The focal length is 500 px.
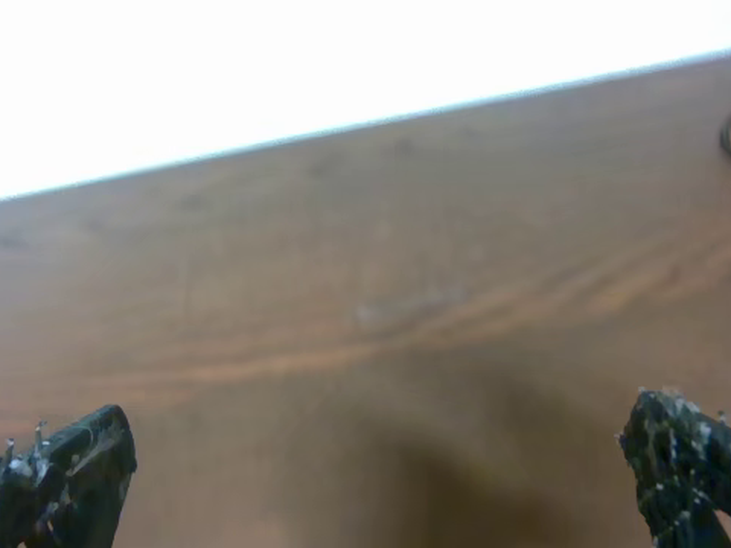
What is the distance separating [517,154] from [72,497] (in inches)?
19.00

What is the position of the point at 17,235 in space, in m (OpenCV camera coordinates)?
(-0.361, -0.040, 0.509)

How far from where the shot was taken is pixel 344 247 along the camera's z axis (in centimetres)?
41.7

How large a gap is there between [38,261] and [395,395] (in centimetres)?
38.0

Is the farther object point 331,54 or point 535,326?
point 331,54

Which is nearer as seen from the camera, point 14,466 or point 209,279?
point 14,466

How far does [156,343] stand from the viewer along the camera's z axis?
1.194ft

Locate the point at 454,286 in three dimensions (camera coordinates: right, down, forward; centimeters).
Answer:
(6.5, 0.9, 36.4)

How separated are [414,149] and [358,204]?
10.8cm

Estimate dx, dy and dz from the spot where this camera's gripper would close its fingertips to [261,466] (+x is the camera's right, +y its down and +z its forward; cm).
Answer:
(-5.9, 7.4, 18.4)

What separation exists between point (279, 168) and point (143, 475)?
1.128 ft

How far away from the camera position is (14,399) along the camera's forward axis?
34.2cm

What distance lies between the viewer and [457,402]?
292mm

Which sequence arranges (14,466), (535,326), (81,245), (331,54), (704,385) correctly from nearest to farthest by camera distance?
1. (14,466)
2. (704,385)
3. (535,326)
4. (81,245)
5. (331,54)

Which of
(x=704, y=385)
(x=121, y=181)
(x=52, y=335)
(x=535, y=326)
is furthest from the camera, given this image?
(x=121, y=181)

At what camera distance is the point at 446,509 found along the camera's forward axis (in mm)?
248

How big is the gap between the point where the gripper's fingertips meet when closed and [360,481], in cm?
18.6

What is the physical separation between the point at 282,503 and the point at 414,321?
0.14 meters

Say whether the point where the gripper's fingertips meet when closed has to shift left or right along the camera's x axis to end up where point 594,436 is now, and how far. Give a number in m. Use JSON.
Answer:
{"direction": "right", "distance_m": 0.123}

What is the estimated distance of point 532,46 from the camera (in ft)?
1.82

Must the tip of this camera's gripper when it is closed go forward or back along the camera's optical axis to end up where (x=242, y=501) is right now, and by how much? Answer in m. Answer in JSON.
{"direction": "forward", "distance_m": 0.170}

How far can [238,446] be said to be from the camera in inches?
11.42

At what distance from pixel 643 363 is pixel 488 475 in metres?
0.12

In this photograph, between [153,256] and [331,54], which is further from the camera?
[331,54]

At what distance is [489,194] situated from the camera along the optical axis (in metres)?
0.45

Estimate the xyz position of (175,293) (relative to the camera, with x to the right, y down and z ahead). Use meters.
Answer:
(-0.155, 0.016, 0.405)

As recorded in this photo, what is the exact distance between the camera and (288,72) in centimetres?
53.4
